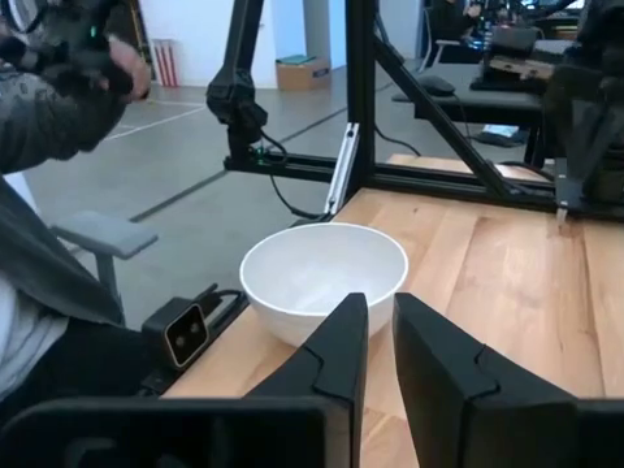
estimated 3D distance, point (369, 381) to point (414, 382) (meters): 0.275
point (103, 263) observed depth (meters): 0.919
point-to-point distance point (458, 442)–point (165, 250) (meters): 2.249
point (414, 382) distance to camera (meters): 0.086
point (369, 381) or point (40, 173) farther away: point (40, 173)
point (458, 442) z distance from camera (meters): 0.064
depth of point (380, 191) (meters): 0.686
